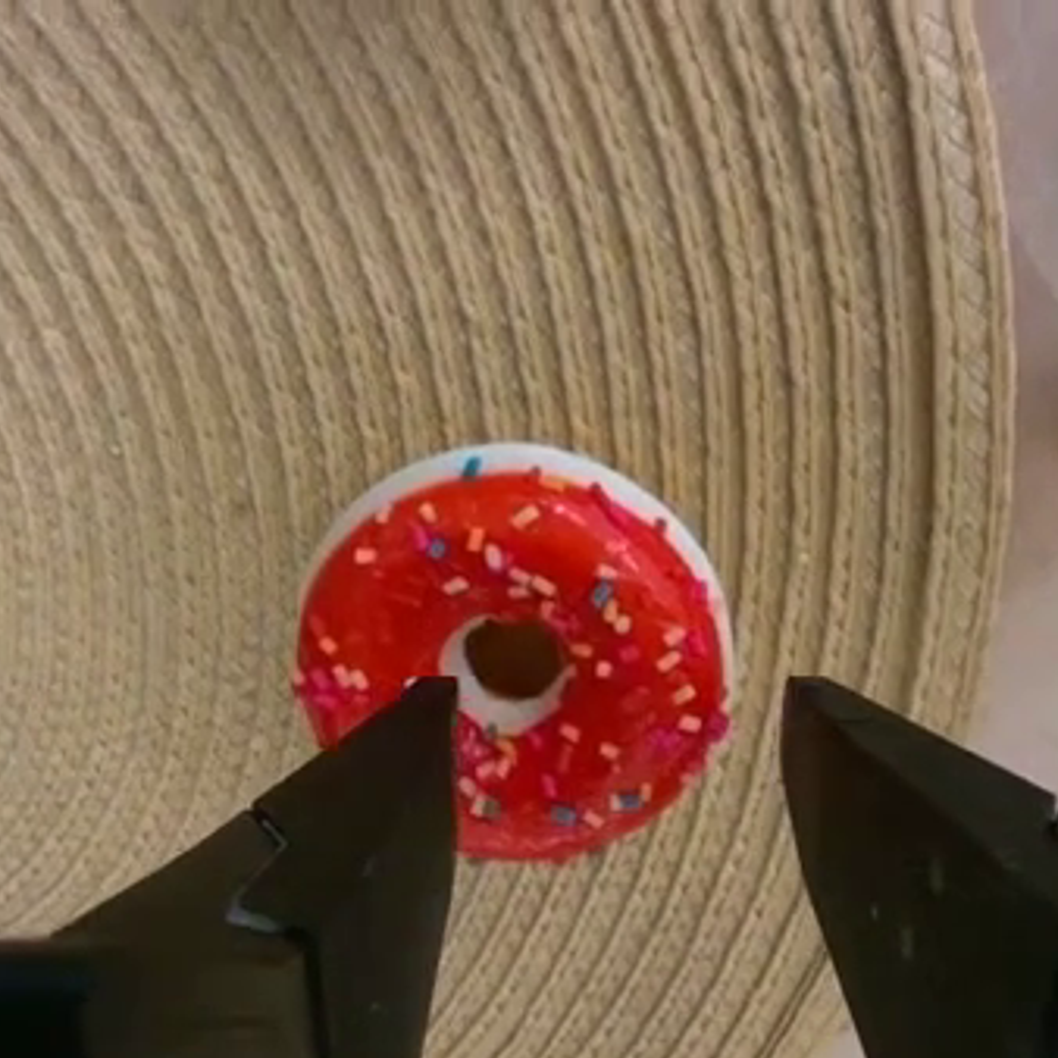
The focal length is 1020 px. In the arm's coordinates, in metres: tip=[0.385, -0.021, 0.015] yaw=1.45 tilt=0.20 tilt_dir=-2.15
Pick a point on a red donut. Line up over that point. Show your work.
Red donut: pixel (511, 649)
Spot straight below the gripper: (643, 731)
Offset right in the picture ≈ -0.015 m
Offset up in the picture ≈ 0.007 m
Picture right, in the arm's axes = (cos(yaw), sin(yaw)) = (cos(1.45), sin(1.45)) = (0.121, 0.993)
Picture up, in the arm's axes = (-sin(yaw), cos(yaw)) = (-0.993, 0.121)
Move = offset right * picture right + offset up * picture up = -0.015 * (0.121, 0.993) + 0.007 * (-0.993, 0.121) = (-0.009, -0.014) m
Target = tip + move = (0.385, -0.021) + (-0.009, -0.014) = (0.376, -0.035) m
Distance to move = sqrt((-0.009)^2 + (-0.014)^2) = 0.017 m
Lined up before moving (within 0.02 m)? 0.017 < 0.02, so yes
